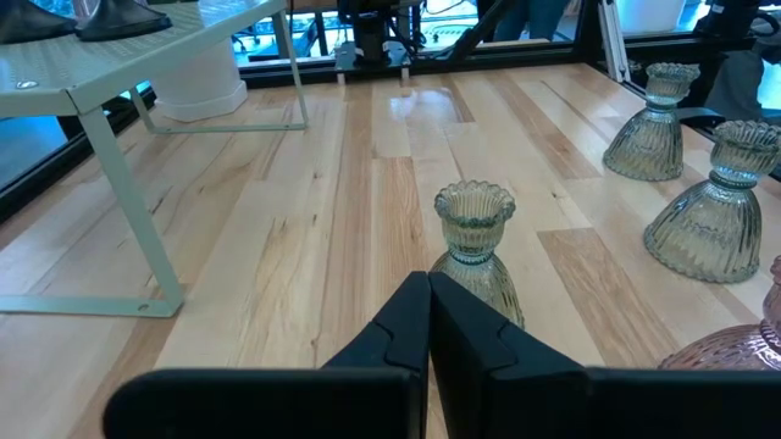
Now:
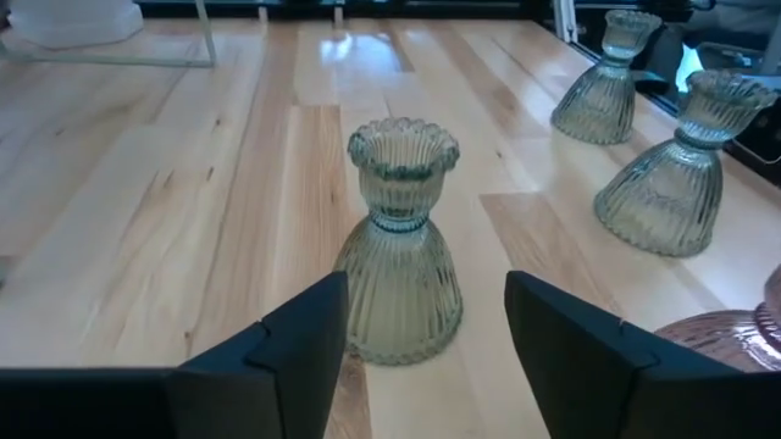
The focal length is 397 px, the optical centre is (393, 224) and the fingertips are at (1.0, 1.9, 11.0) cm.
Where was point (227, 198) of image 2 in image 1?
[330, 238]
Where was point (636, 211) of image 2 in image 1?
[680, 242]
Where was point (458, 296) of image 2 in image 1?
[520, 316]
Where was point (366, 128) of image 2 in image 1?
[446, 190]
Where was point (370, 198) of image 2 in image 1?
[450, 239]
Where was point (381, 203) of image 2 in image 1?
[459, 243]
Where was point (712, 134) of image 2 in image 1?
[741, 176]
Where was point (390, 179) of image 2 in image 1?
[466, 226]
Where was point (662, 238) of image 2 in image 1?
[706, 266]
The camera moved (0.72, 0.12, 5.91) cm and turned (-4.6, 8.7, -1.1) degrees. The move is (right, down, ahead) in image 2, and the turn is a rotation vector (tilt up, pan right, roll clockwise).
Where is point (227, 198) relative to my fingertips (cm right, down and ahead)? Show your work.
Match in image 1: (330, 238)
Lens distortion: small
Corrected for the turn = (330, 238) rotated by (4.6, -8.7, 1.1) degrees = (266, 204)
Disparity in x = 266 - 227 = 39 px
Pixels from centre = 266 - 393 = -127 px
Depth = (focal length × move right - pixels from centre × move ahead) / disparity = (397 × 0.72 - (-127) × 5.91) / 39 = (285.84 - (-750.57)) / 39 = 1036.41 / 39 = 26.6 cm
Right of the camera = (x - centre x) × depth / focal length = (227 - 393) × 26.6 / 397 = -11.1 cm
Down from the camera = (y - centre y) × depth / focal length = (198 - 224) × 26.6 / 397 = -1.7 cm
From the fingertips = (right, down, depth) - fingertips = (-11.1, -1.7, 26.6) - (1.0, 1.9, 11.0) = (-12.1, -3.6, 15.6) cm
Would closing now pinch that exact spot? no
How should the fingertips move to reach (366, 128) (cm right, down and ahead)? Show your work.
Match in image 1: (446, 190)
Lens distortion: small
Corrected for the turn = (446, 190) rotated by (4.6, -8.7, 1.1) degrees = (387, 158)
Disparity in y = 158 - 128 = 30 px
Pixels from centre = 158 - 224 = -66 px
Depth = (focal length × move down - pixels from centre × move ahead) / disparity = (397 × 0.12 - (-66) × 5.91) / 30 = (47.64 - (-390.06)) / 30 = 437.7 / 30 = 14.6 cm
Right of the camera = (x - centre x) × depth / focal length = (366 - 393) × 14.6 / 397 = -1.0 cm
Down from the camera = (y - centre y) × depth / focal length = (128 - 224) × 14.6 / 397 = -3.5 cm
From the fingertips = (right, down, depth) - fingertips = (-1.0, -3.5, 14.6) - (1.0, 1.9, 11.0) = (-2.0, -5.4, 3.6) cm
Would closing now pinch that exact spot? no
